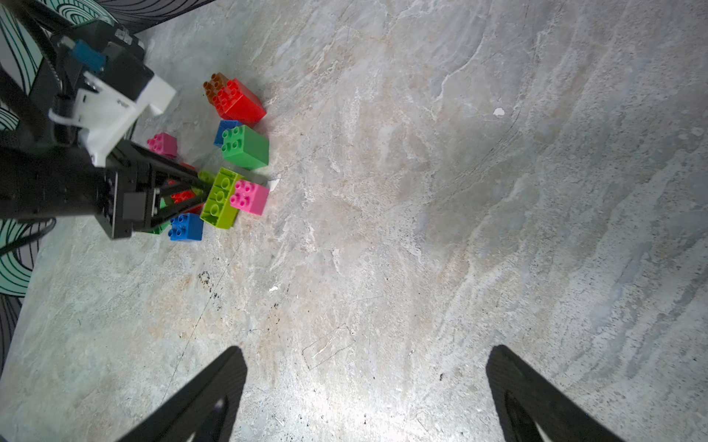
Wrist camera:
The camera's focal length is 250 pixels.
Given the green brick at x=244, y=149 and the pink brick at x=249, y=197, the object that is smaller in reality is the pink brick.
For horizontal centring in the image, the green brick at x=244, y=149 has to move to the right.
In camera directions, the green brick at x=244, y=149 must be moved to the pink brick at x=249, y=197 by 0.5 cm right, 4.9 cm down and 0.2 cm forward.
